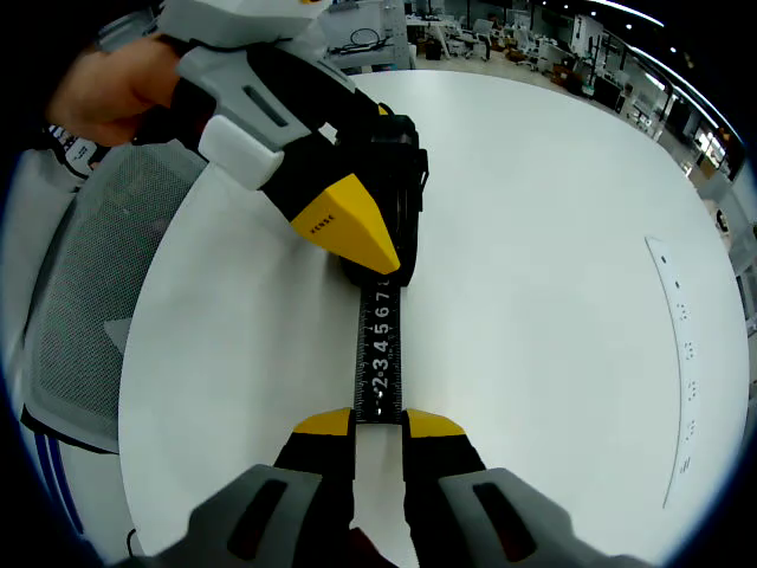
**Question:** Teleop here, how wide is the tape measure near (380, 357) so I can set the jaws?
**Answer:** Close to 2.1 cm.

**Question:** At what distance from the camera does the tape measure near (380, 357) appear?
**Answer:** That's 12.0 cm.

